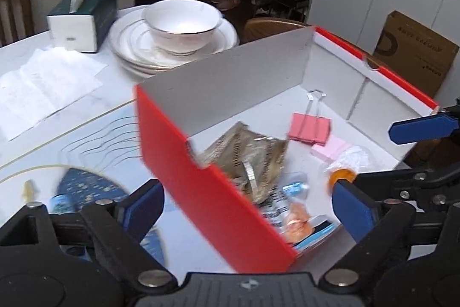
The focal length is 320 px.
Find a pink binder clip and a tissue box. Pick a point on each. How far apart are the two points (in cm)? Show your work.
Pink binder clip: at (312, 130), depth: about 40.0 cm
Tissue box: at (82, 30), depth: about 45.9 cm
Gap in the image plane: about 38.3 cm
Depth gap = 45.9 - 40.0 = 5.9 cm
Straight-line distance = sqrt(gap in the image plane^2 + depth gap^2) = sqrt(38.3^2 + 5.9^2) = 38.8 cm
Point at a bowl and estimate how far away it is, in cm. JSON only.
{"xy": [196, 18], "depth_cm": 48.2}
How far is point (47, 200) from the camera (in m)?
0.283
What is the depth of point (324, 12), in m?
2.023
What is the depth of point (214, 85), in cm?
36.3
